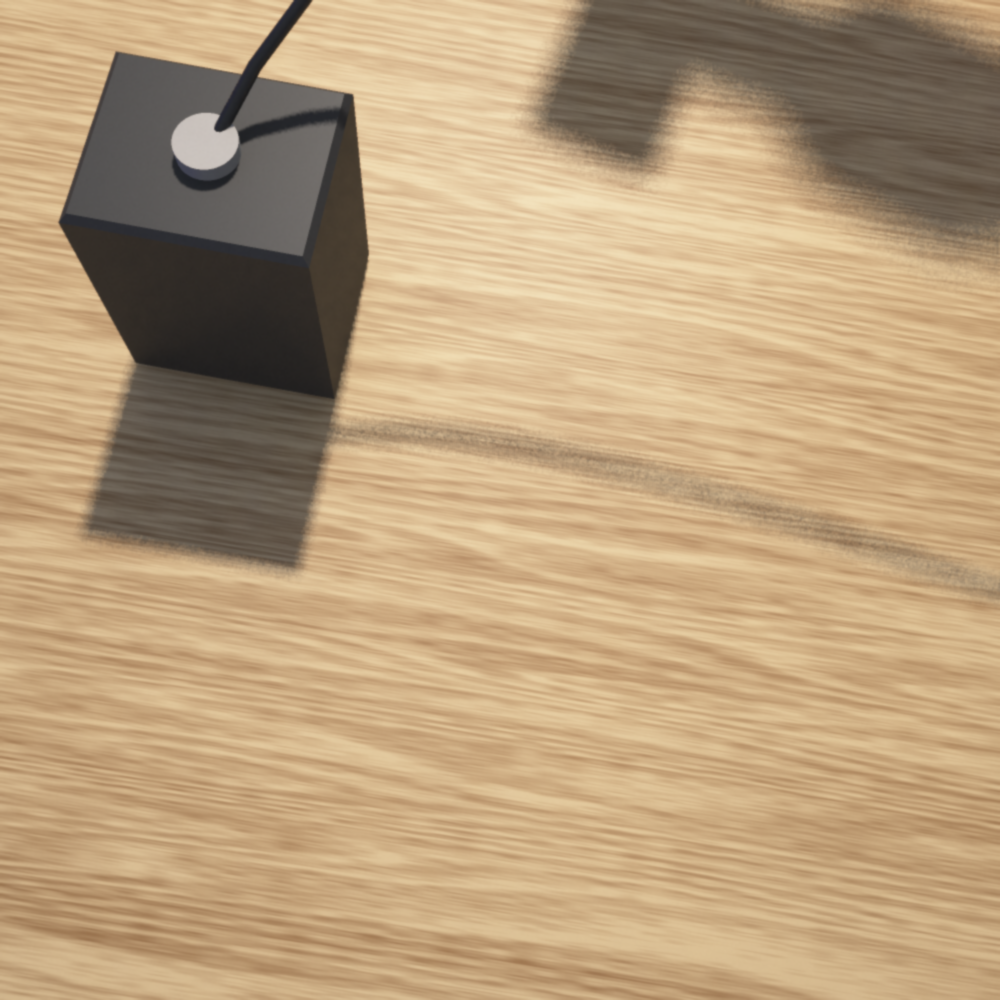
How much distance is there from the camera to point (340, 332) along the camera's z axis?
0.382 metres

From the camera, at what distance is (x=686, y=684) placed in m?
0.373

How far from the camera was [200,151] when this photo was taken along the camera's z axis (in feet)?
1.031

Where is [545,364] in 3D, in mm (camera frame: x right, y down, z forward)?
(15, -45, 405)

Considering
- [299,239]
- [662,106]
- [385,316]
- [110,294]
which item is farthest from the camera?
[662,106]

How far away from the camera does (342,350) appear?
1.287 feet

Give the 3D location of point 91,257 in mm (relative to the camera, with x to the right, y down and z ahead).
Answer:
(-111, -66, 329)

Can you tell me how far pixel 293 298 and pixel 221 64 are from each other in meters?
0.152

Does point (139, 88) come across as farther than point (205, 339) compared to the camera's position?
No

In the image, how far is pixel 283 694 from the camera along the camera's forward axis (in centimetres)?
36.6

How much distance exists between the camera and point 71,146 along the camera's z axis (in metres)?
0.421

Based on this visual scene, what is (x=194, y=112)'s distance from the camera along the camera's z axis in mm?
324

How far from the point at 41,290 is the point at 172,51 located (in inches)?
4.07

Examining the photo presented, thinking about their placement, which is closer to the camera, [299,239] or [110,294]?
[299,239]

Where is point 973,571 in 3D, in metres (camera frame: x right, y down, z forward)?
(0.153, 0.023, 0.390)

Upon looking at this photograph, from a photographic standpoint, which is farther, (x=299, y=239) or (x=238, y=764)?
(x=238, y=764)

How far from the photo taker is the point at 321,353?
362 millimetres

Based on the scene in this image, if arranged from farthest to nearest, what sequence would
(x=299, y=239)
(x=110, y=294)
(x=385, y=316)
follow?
(x=385, y=316) > (x=110, y=294) > (x=299, y=239)

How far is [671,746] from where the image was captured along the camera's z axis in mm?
367

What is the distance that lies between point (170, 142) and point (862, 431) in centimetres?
23.5

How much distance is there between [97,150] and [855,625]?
263 millimetres

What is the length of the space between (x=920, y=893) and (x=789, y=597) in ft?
0.312

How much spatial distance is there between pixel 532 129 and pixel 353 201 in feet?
0.331
